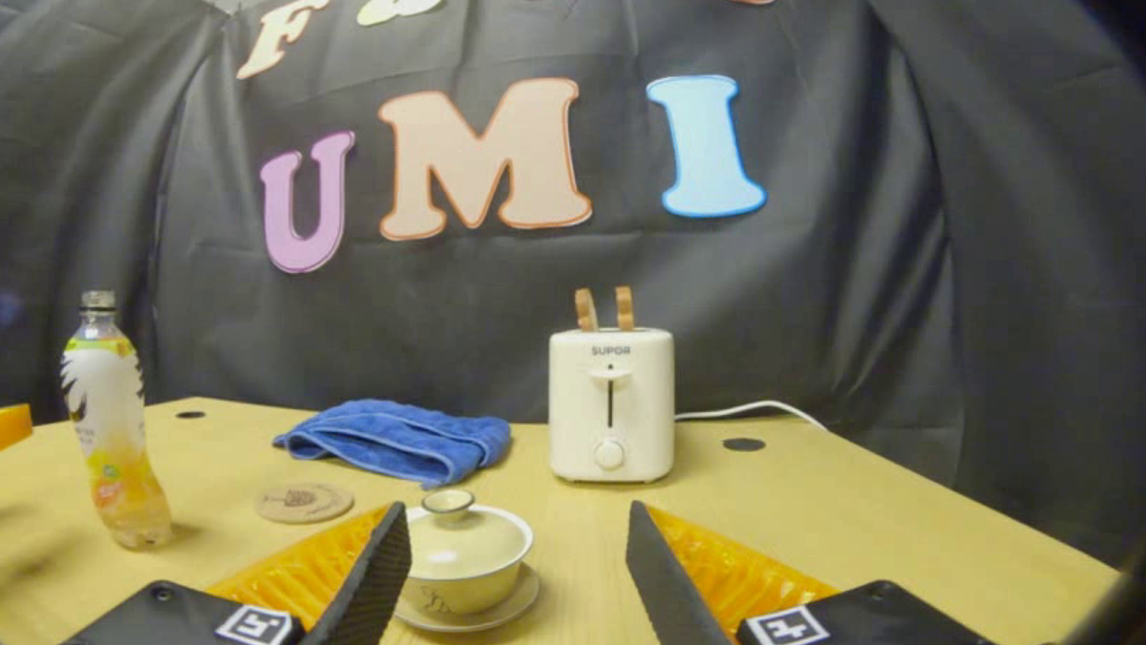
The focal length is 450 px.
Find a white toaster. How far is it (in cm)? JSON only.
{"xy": [611, 419], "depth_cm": 47.0}
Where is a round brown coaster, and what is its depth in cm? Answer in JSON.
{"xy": [306, 502], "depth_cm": 39.1}
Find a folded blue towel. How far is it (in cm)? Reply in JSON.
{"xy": [398, 439], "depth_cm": 53.5}
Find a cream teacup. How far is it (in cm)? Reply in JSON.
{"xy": [465, 543], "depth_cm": 22.2}
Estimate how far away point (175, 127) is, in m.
0.98
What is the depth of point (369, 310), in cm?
88.7
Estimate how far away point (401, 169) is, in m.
0.86
